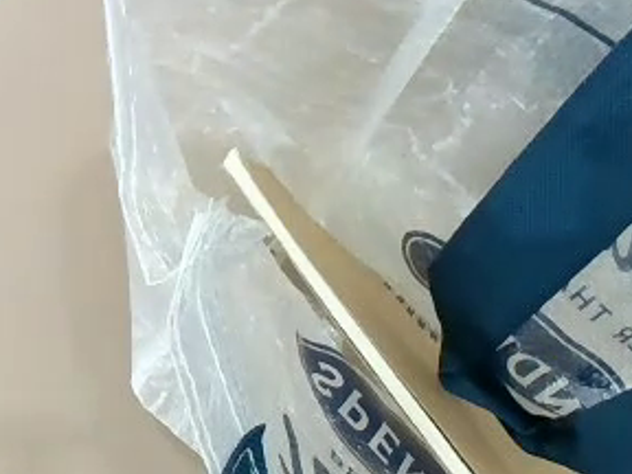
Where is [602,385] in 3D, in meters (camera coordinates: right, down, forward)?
(0.095, 0.047, 0.247)

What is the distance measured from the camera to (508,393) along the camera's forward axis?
26.0 centimetres

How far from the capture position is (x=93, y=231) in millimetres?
364

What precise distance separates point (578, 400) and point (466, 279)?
65 millimetres

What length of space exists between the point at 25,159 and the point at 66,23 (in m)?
0.075

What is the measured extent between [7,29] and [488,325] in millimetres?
288

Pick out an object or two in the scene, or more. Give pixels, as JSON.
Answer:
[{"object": "tan board", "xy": [444, 448]}]

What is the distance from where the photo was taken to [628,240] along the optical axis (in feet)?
0.692

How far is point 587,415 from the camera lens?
9.81 inches

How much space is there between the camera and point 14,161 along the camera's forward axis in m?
0.367

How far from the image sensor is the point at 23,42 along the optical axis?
0.381 metres

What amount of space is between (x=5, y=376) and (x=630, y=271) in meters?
0.271

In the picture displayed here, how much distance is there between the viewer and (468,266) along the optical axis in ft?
0.758

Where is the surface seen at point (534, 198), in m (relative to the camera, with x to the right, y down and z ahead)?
(0.057, -0.011, 0.204)

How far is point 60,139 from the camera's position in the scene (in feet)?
1.220
